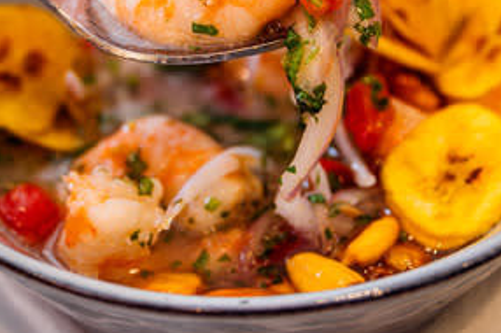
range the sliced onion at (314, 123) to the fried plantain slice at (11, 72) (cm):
7.5
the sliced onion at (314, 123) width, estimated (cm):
0.7
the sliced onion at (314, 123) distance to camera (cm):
29.4
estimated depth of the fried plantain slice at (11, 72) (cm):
33.2
